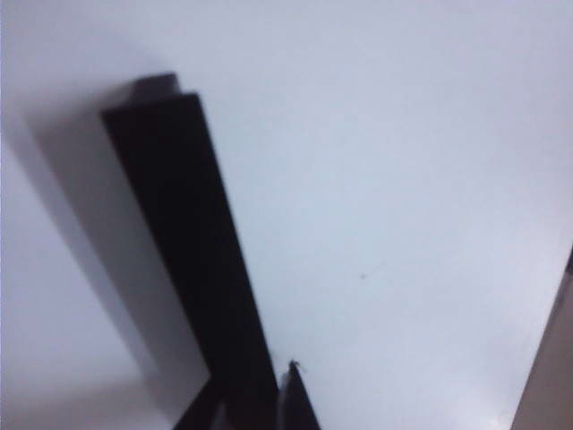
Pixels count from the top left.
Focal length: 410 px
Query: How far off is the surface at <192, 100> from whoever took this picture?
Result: The estimated depth of the surface at <192, 100> from the camera is 6.2 cm.
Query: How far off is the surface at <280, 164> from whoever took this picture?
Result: The estimated depth of the surface at <280, 164> from the camera is 8.4 cm.
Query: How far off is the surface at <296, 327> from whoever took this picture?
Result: The estimated depth of the surface at <296, 327> from the camera is 10.6 cm.
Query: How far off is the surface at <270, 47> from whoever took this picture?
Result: The estimated depth of the surface at <270, 47> from the camera is 7.4 cm.
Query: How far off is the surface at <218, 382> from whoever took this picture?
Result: The estimated depth of the surface at <218, 382> from the camera is 8.7 cm.
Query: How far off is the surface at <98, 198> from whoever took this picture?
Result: The estimated depth of the surface at <98, 198> from the camera is 7.7 cm.
